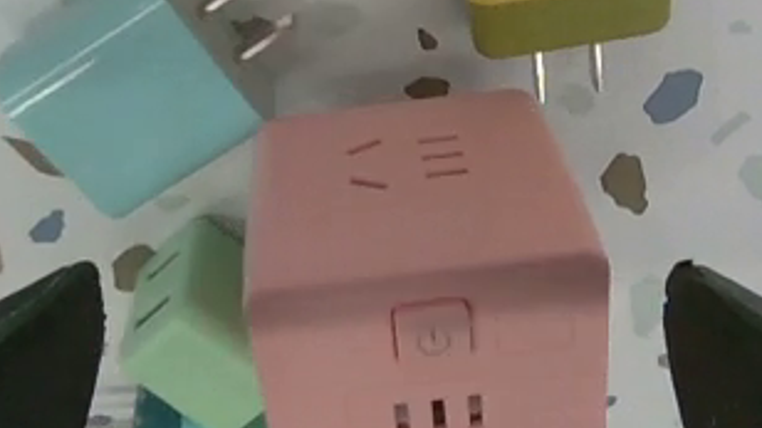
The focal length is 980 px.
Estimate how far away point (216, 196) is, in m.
0.240
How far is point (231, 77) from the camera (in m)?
0.196
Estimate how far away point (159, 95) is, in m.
0.195
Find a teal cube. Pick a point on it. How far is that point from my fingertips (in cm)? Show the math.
Where the fingertips would meet: at (381, 291), depth ~ 14.9 cm
Teal cube: at (186, 337), depth ~ 21.1 cm
Ahead = object depth - fingertip depth = 21.1 - 14.9 = 6.2 cm
Right of the fingertips ~ -4.3 cm
Down from the fingertips ~ 1.8 cm
Straight-line distance = sqrt(ahead**2 + right**2 + down**2) = sqrt(6.2**2 + (-4.3)**2 + 1.8**2) = 7.8 cm
